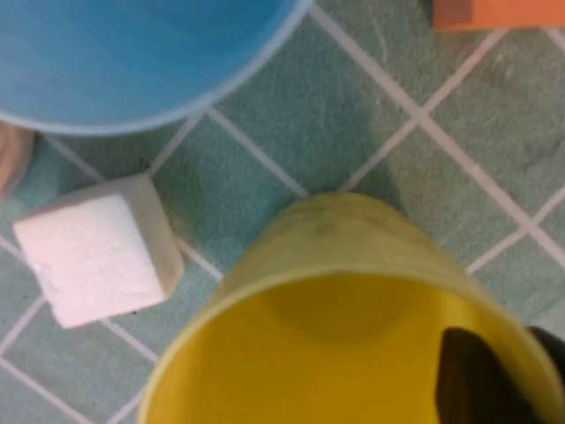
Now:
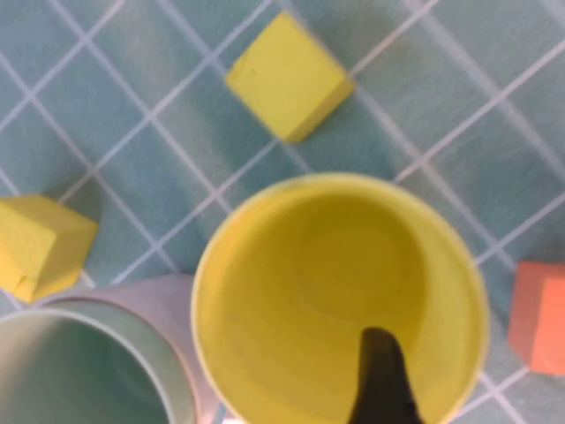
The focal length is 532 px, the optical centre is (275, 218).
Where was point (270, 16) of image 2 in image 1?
out of view
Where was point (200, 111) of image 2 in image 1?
out of view
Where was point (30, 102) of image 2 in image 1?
out of view
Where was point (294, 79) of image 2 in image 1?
out of view
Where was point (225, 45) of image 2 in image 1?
out of view
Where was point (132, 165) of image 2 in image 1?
out of view
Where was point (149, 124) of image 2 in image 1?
out of view
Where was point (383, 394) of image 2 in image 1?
on the gripper
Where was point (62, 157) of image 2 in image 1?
out of view
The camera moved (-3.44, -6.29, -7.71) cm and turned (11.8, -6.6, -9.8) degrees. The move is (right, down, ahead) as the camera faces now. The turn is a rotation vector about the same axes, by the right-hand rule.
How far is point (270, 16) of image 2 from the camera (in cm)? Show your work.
In image 1: out of view, so can't triangulate
Estimated depth ≈ 23.5 cm
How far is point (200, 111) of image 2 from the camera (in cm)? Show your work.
In image 1: out of view, so can't triangulate
Estimated depth ≈ 24.5 cm
